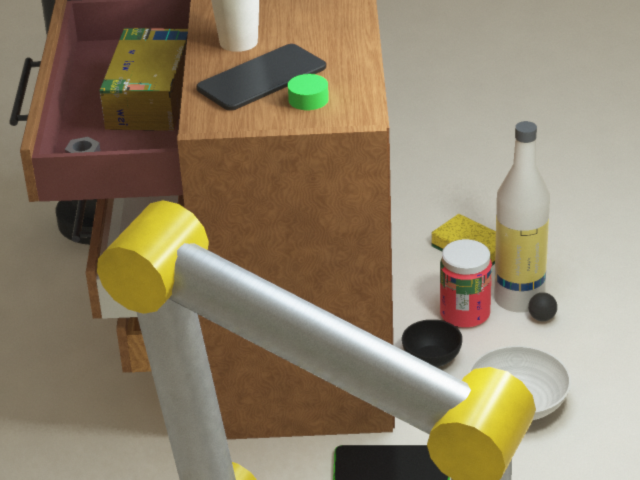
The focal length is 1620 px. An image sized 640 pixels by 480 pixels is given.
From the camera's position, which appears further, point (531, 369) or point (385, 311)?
point (531, 369)

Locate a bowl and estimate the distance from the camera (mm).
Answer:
(432, 341), 2348 mm

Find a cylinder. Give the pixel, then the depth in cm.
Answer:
[308,92], 195.9 cm

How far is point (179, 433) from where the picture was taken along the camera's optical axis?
1.818 meters

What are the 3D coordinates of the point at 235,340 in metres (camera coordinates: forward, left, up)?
(2.107, 0.110, -0.131)

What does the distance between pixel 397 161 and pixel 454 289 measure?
46.1 centimetres

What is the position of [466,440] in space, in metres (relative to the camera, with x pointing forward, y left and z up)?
(1.615, -0.146, -0.200)

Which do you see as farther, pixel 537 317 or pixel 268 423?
pixel 537 317

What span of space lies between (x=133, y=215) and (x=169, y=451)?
340 millimetres

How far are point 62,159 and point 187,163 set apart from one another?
15.5cm

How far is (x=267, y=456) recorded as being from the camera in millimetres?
2179

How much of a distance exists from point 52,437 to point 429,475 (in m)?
0.523

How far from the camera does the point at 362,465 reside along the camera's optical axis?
2.146m

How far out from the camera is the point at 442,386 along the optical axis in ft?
5.389

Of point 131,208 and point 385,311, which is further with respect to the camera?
point 131,208

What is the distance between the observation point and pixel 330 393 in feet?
7.099

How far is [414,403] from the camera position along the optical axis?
5.381 feet

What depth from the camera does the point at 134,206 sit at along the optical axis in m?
2.309

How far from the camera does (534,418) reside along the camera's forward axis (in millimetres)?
2179
